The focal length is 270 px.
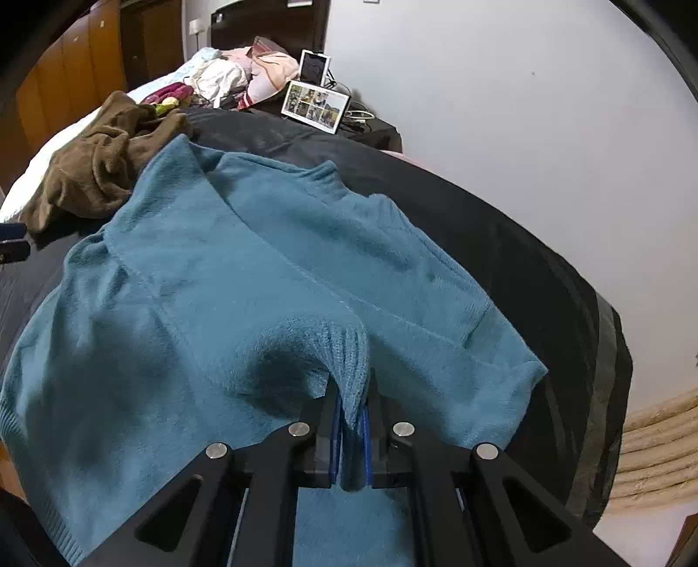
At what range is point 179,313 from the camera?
7.03 inches

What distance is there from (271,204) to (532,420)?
318 millimetres

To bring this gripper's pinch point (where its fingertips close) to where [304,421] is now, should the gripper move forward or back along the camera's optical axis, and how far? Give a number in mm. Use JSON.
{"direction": "back", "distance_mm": 49}

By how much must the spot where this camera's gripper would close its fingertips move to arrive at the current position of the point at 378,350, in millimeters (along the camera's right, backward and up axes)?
(17, -46, 5)

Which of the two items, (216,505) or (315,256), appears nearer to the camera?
(216,505)

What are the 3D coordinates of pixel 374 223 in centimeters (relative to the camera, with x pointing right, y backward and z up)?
(2.2, -24.5, 7.6)

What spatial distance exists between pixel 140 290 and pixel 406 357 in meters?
0.233

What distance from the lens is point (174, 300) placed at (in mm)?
183

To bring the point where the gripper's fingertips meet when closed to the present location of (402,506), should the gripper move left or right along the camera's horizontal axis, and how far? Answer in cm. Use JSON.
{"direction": "right", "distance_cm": 3.3}

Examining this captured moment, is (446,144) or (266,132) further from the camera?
(446,144)

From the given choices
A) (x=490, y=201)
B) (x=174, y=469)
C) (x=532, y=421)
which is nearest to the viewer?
(x=174, y=469)

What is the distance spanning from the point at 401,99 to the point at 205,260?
86.9 cm

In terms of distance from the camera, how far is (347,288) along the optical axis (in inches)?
8.21

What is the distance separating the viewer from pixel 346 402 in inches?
3.75

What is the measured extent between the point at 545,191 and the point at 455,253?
1.751ft

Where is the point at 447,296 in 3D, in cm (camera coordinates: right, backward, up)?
(7.9, -21.0, 0.5)

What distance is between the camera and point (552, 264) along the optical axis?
278mm

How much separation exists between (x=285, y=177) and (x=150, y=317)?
0.648 feet

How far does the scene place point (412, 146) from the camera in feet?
2.604

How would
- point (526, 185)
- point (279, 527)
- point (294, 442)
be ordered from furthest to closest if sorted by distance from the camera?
1. point (526, 185)
2. point (294, 442)
3. point (279, 527)

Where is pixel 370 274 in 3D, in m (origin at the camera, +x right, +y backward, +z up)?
(0.016, -0.220, 0.024)

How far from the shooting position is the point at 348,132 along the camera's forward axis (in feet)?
2.364

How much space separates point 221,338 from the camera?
15.8cm

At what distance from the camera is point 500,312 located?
230 millimetres

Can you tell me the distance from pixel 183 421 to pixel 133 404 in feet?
0.161

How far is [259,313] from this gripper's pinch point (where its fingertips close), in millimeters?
76

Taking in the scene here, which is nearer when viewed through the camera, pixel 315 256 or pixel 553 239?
pixel 315 256
